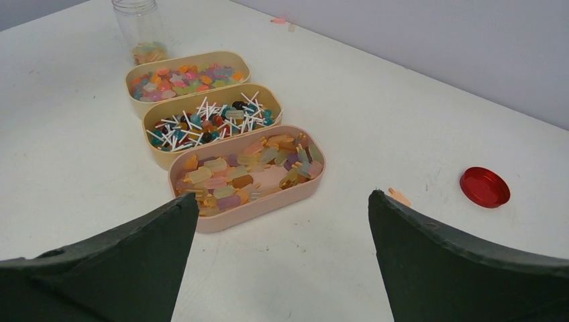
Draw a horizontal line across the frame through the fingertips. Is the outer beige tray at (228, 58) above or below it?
Above
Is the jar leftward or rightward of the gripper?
Left
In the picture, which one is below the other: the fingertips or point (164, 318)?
Point (164, 318)
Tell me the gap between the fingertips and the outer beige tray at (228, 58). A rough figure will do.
426 millimetres
